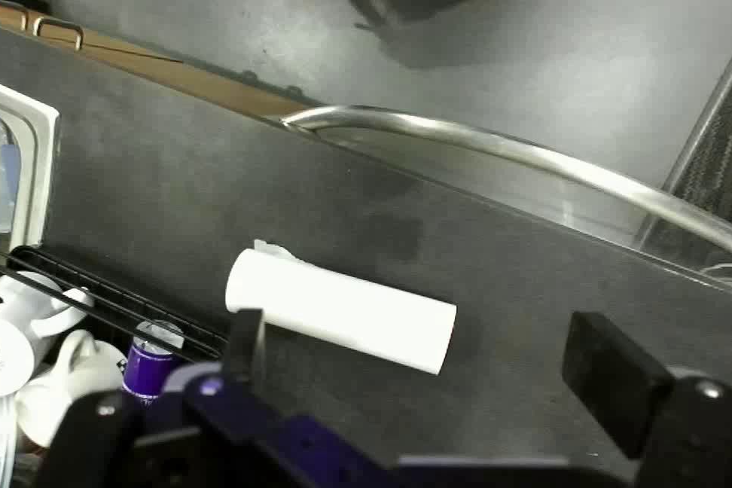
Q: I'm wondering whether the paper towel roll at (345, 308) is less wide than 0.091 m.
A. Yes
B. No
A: A
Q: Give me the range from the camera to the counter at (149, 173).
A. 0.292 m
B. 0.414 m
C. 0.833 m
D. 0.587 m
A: D
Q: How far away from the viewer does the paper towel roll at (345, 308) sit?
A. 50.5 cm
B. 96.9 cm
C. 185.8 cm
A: A
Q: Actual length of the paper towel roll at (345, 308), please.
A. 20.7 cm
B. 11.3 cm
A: A
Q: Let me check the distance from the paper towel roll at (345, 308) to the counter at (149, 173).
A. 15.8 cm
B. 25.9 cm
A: B
